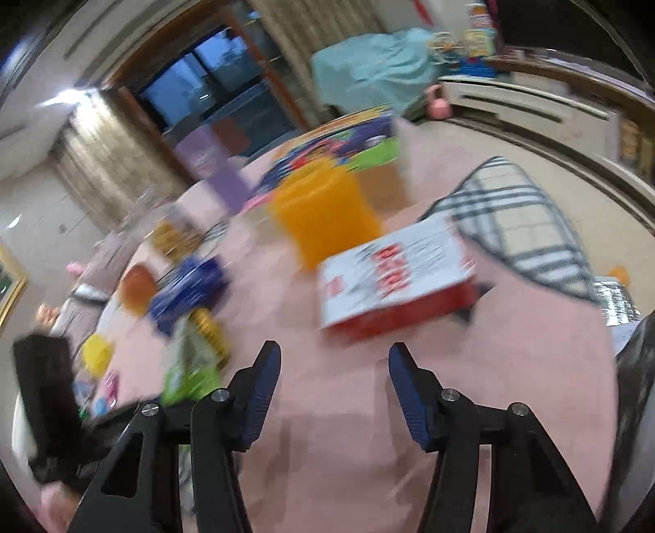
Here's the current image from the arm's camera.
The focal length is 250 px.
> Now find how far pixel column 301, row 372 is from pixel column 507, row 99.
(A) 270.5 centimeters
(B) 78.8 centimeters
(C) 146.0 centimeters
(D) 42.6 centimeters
C
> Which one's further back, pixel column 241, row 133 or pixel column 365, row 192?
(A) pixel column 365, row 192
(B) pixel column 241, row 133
B
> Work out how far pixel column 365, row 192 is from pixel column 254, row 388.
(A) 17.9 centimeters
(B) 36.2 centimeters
A
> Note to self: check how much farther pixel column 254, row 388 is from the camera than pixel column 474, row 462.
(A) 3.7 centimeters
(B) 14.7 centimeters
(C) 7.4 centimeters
A
